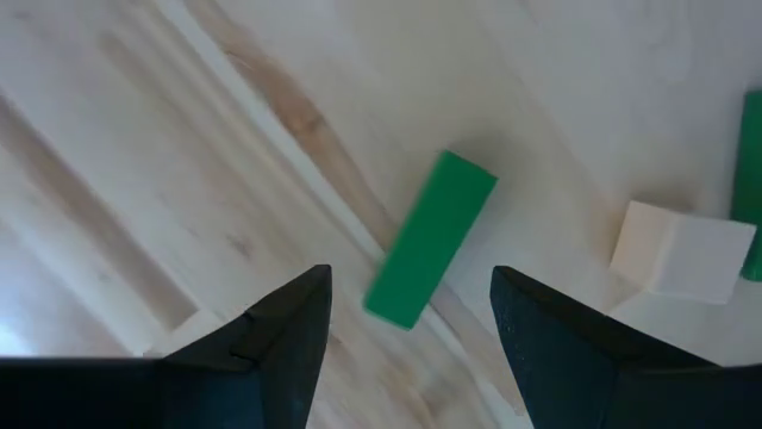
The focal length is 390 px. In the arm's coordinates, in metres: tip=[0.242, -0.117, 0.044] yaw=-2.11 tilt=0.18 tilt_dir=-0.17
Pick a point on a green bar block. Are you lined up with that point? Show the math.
Green bar block: at (430, 237)
Going straight down, the gripper lands at: (416, 244)
Error right in the picture ≈ 0.005 m
Error up in the picture ≈ 0.003 m
Picture right, in the arm's axes = (cos(yaw), sin(yaw)) = (cos(-2.11), sin(-2.11)) = (-0.513, -0.858)
Picture up, in the arm's axes = (-sin(yaw), cos(yaw)) = (0.858, -0.513)
Move = error right × picture right + error up × picture up = 0.005 × (-0.513, -0.858) + 0.003 × (0.858, -0.513) = (0.000, -0.006) m
Goal = tip + move = (0.242, -0.117) + (0.000, -0.006) = (0.242, -0.123) m
Length of the move = √(0.000² + (-0.006)²) = 0.006 m
Lined up (within 0.02 m)? 0.006 < 0.02, so yes
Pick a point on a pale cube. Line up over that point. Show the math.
Pale cube: at (673, 250)
Going straight down, the gripper lands at: (416, 244)
Error right in the picture ≈ 0.096 m
Error up in the picture ≈ 0.001 m
Picture right, in the arm's axes = (cos(yaw), sin(yaw)) = (cos(-2.11), sin(-2.11)) = (-0.513, -0.858)
Picture up, in the arm's axes = (-sin(yaw), cos(yaw)) = (0.858, -0.513)
Move = error right × picture right + error up × picture up = 0.096 × (-0.513, -0.858) + 0.001 × (0.858, -0.513) = (-0.048, -0.083) m
Goal = tip + move = (0.242, -0.117) + (-0.048, -0.083) = (0.194, -0.200) m
Length of the move = √((-0.048)² + (-0.083)²) = 0.096 m
Lined up before the move (within 0.02 m)? 0.096 ≥ 0.02, so no
